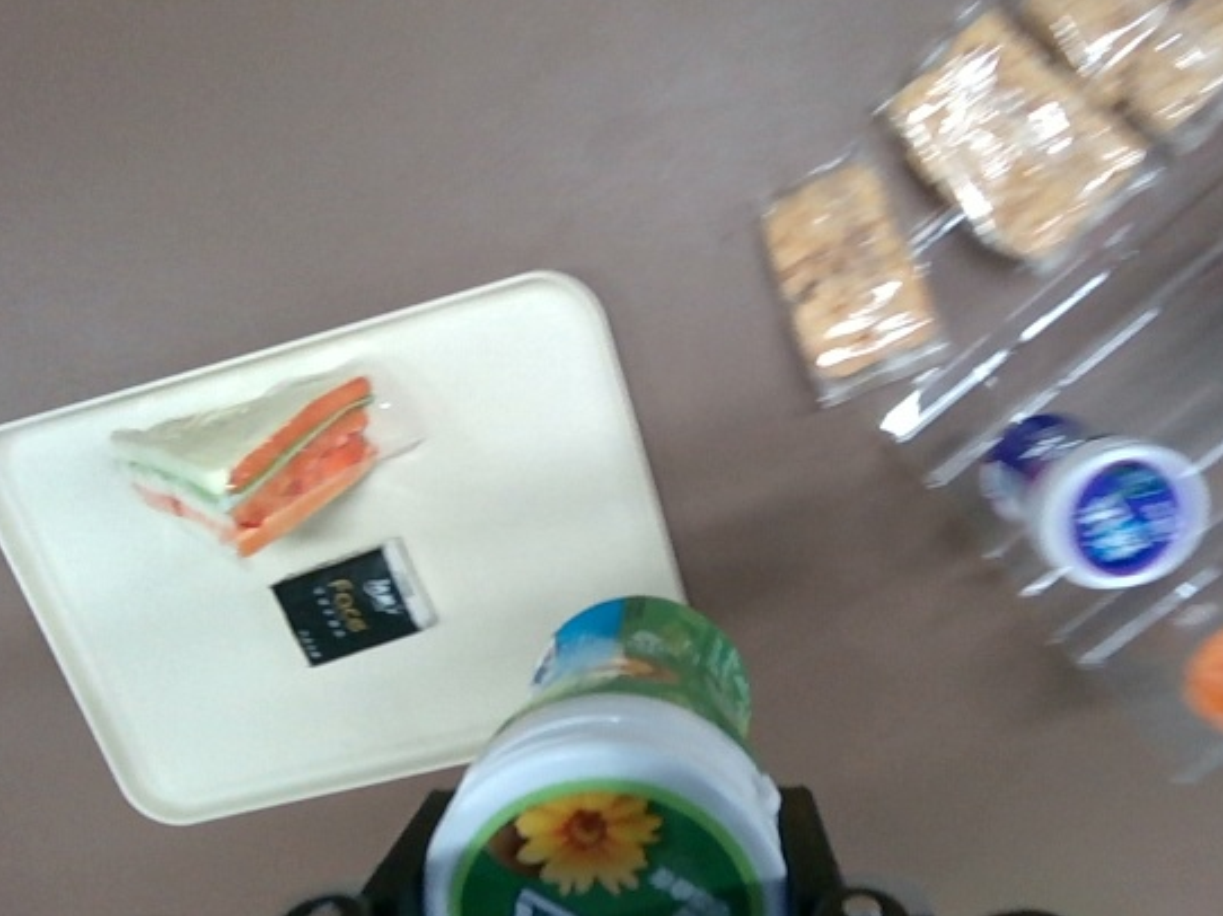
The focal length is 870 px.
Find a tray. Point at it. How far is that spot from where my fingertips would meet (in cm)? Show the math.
Where the fingertips would meet: pixel (625, 821), depth ≈ 15.5 cm
Tray: pixel (522, 508), depth ≈ 49.8 cm
Ahead = object depth − fingertip depth = 49.8 − 15.5 = 34.3 cm
Right of the fingertips ≈ -8.1 cm
Down from the fingertips ≈ -6.1 cm
Total distance = √(ahead² + right² + down²) = √(34.3² + (-8.1)² + (-6.1)²) = 35.8 cm
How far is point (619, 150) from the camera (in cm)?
44.7
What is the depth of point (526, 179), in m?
0.453
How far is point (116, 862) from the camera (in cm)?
57.9
